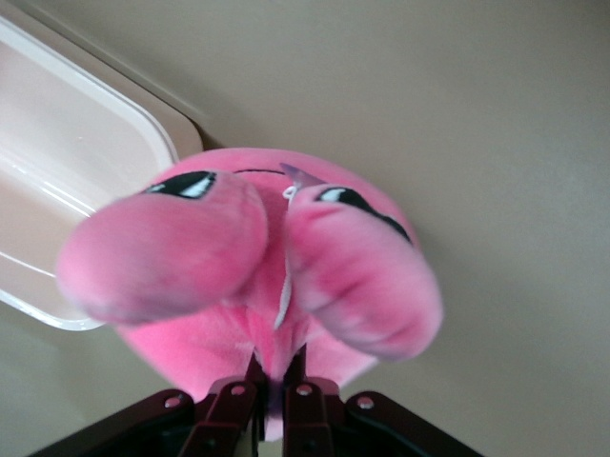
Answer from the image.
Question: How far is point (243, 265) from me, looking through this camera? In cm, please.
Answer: around 10.8 centimeters

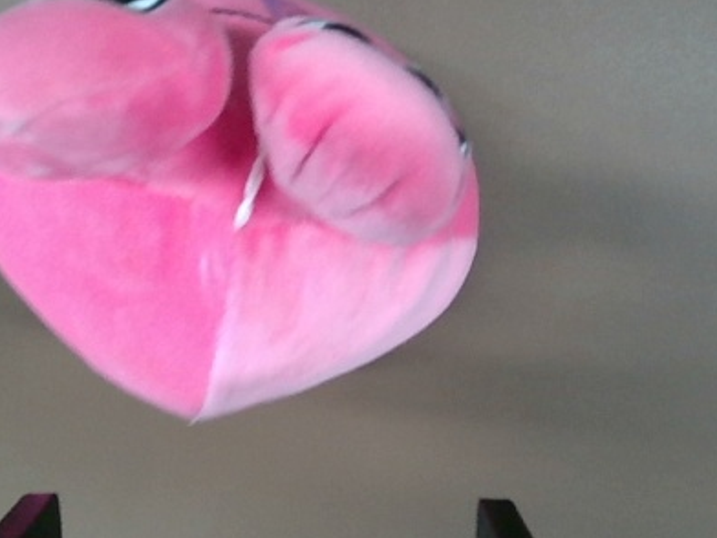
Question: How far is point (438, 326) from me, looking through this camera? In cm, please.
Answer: around 35.1 centimeters

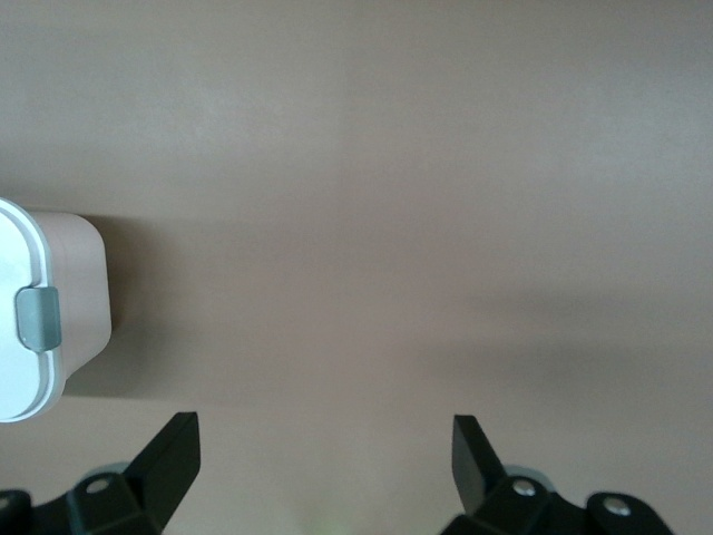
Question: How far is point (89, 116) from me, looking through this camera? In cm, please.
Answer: around 54.0 centimeters

